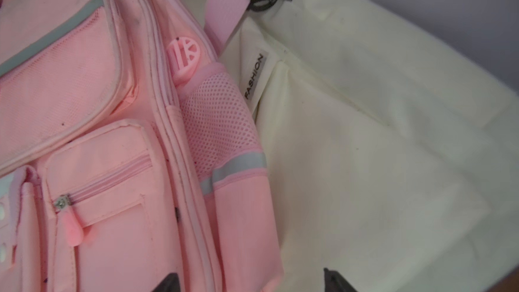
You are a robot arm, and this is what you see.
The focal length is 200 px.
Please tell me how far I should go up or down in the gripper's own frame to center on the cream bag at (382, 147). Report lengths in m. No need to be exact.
Up by 0.04 m
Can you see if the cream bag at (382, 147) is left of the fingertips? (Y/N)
N
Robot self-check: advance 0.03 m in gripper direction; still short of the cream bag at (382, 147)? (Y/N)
Y
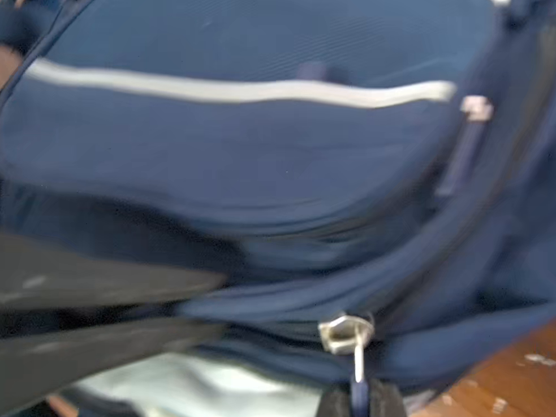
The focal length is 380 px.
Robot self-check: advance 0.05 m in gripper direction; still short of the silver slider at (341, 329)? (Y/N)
N
